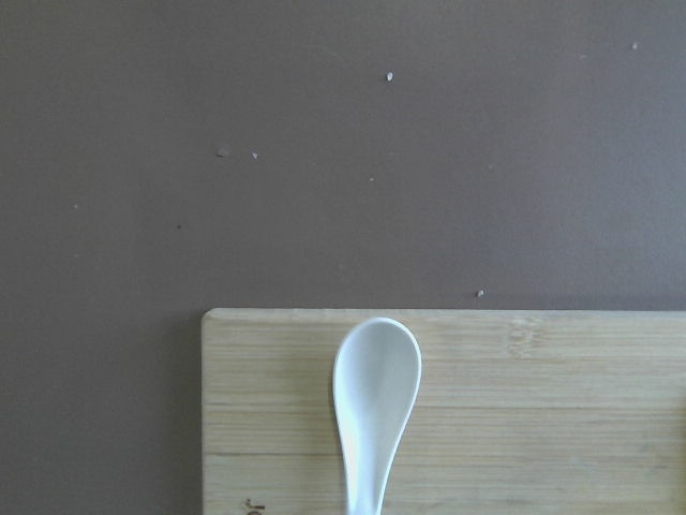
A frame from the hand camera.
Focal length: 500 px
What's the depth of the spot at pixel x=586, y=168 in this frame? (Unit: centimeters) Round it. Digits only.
23

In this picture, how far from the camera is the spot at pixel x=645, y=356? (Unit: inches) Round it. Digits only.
9

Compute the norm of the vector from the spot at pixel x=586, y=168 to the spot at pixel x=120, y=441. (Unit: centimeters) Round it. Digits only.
26

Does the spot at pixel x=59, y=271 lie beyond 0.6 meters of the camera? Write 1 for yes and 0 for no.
0

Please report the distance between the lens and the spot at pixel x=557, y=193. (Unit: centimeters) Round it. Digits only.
23

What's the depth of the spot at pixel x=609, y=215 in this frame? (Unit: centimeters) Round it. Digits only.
23

